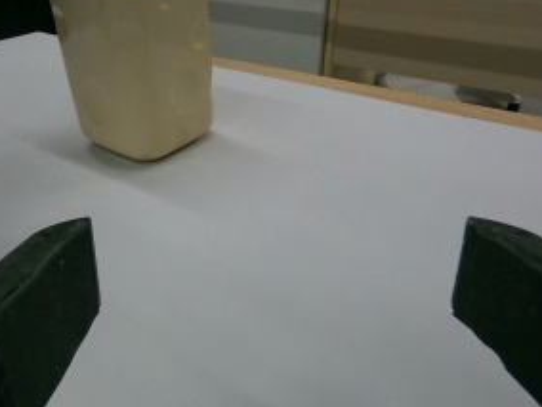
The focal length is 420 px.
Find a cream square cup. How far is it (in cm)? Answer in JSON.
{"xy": [134, 67], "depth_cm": 24.8}
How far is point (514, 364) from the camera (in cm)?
8.2
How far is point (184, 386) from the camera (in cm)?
15.4
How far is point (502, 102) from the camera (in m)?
1.816
